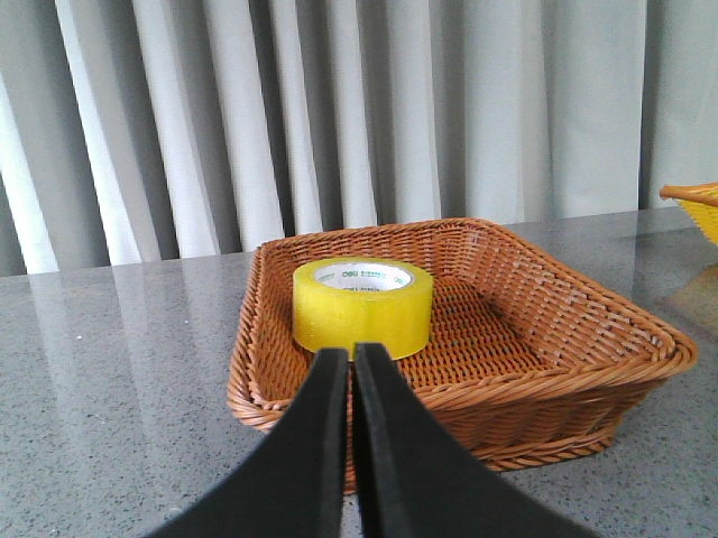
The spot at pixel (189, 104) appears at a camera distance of 70 centimetres.
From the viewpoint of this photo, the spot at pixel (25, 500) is 31 centimetres away.
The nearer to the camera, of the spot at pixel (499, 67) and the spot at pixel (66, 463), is the spot at pixel (66, 463).
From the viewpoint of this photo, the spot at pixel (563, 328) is 38 centimetres away.
